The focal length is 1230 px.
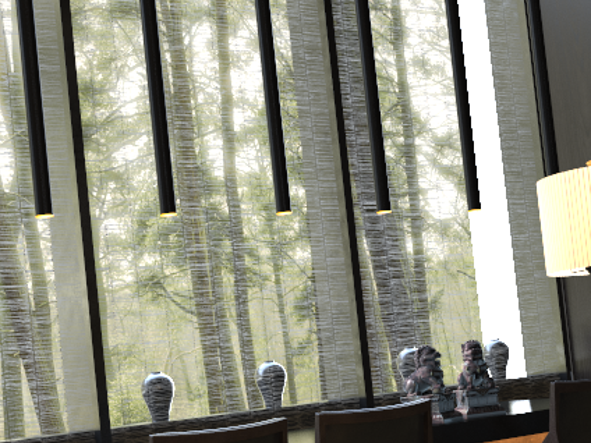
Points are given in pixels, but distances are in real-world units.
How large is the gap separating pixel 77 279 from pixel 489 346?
2.51 meters

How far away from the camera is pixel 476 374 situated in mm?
4909

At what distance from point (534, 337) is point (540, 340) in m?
0.21

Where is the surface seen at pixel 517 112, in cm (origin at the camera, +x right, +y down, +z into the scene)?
(133, -65, 738)

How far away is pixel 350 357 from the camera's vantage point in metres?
6.45

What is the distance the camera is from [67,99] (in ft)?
18.7

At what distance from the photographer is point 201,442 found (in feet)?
11.5

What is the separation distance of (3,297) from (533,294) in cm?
1297

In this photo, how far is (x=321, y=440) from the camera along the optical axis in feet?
12.4

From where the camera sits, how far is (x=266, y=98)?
4.87 meters

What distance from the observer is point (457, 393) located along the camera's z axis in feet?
16.3

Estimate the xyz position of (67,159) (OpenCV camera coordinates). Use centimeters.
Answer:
(-104, -28, 572)

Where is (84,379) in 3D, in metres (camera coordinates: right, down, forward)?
(-0.96, 0.72, 5.63)

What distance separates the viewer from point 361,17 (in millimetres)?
5194

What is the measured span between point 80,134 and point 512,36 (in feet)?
9.73

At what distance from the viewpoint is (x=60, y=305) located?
18.3 ft

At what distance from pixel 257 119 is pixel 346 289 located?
998mm

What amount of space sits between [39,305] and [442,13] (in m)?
10.5
